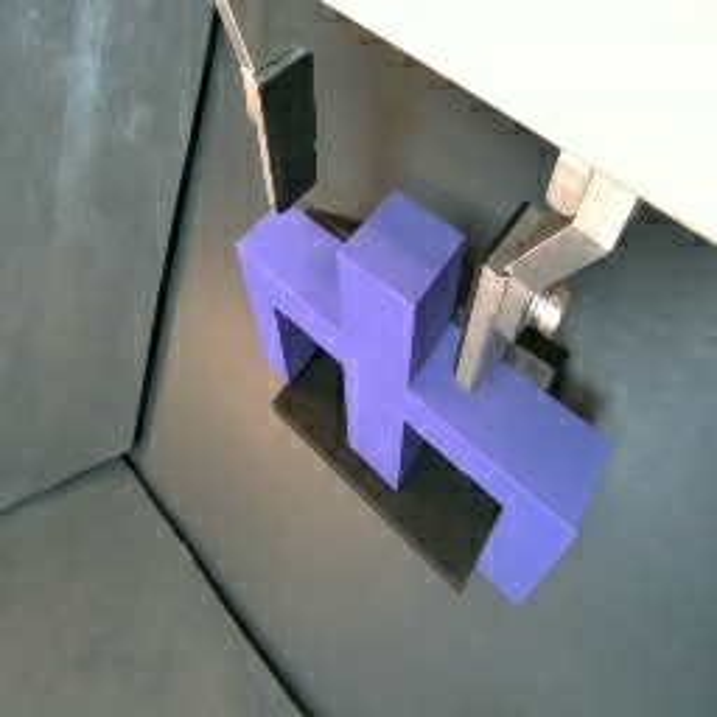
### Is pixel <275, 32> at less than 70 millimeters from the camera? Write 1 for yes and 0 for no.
0

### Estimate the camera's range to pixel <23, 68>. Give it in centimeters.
Maybe 27.9 centimeters.

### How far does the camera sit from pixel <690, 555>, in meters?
About 0.175 meters from the camera.

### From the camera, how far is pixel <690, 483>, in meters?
That's 0.173 meters.

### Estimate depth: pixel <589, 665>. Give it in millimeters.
Somewhere near 197 millimeters.

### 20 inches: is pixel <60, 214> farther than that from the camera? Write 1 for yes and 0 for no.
0

